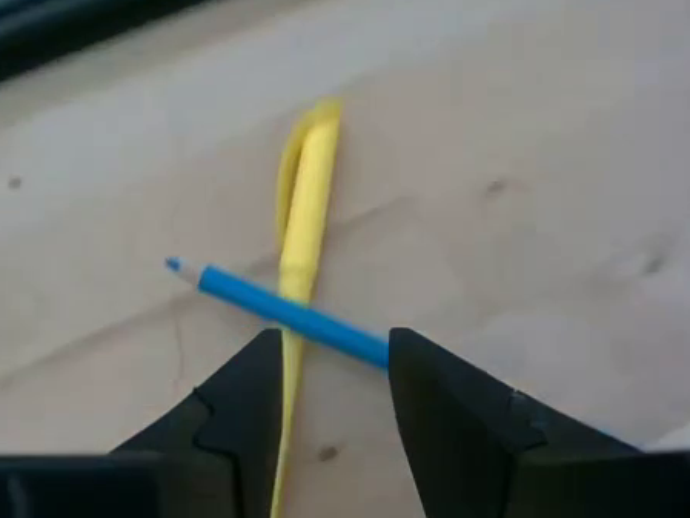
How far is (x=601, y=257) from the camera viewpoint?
16.3 centimetres

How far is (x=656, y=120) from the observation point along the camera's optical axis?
18.6 cm

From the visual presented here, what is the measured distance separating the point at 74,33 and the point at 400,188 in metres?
0.141

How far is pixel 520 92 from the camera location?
18.9 cm

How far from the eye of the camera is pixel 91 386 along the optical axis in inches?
5.47

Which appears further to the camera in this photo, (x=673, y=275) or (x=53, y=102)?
(x=53, y=102)

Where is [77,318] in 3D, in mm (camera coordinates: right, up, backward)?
(-84, -19, -147)

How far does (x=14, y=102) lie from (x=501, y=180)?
0.184 metres

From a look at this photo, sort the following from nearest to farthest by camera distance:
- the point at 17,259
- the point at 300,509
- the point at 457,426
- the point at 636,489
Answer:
the point at 636,489, the point at 457,426, the point at 300,509, the point at 17,259

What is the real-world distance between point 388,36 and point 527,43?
53 mm

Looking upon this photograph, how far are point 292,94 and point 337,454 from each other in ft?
0.415

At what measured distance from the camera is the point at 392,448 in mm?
137

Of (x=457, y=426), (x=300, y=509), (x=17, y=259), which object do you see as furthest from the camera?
(x=17, y=259)

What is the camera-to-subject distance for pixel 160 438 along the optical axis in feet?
0.191

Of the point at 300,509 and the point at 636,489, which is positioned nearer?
the point at 636,489

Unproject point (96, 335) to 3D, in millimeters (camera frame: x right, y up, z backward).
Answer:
(-77, -24, -145)

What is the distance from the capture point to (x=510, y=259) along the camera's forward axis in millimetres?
161

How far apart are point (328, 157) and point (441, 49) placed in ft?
0.229

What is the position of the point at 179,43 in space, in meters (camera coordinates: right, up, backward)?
(-0.067, 0.087, -0.195)

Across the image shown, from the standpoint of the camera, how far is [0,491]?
1.27 inches

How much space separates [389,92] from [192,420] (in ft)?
0.502

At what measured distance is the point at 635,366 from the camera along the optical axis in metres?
0.149

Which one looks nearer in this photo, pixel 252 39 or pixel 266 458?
pixel 266 458
